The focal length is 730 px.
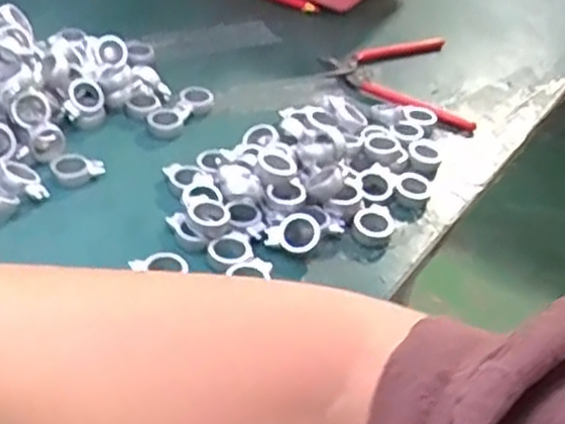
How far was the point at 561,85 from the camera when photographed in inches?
25.94

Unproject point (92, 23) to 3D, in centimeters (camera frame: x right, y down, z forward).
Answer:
(-18.2, -17.9, 70.8)

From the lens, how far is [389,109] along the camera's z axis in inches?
22.35

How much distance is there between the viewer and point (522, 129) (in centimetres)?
58.7

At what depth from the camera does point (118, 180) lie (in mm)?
488

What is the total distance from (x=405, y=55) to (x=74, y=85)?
0.970ft

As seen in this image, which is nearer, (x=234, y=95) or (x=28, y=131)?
(x=28, y=131)

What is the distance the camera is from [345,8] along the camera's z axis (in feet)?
2.35

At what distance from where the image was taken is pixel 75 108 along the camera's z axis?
519 mm

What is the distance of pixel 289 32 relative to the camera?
682mm

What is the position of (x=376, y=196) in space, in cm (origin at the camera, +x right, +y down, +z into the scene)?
(6.3, -1.0, 48.5)

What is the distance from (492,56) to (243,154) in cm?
34.5

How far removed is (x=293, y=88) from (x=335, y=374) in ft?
1.34

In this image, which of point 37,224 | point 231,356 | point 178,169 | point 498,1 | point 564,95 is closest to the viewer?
point 231,356

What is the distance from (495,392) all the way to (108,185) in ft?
1.15

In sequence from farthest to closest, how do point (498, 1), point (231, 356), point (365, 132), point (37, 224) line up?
point (498, 1) > point (365, 132) > point (37, 224) > point (231, 356)

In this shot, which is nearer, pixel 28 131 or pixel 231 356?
pixel 231 356

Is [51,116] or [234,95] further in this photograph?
[234,95]

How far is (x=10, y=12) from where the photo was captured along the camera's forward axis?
1.776ft

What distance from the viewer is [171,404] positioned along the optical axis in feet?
0.74

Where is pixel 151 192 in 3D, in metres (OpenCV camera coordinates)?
(-0.086, -0.013, 0.481)

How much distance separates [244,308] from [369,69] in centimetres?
43.9

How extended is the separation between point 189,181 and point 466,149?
22.6 centimetres
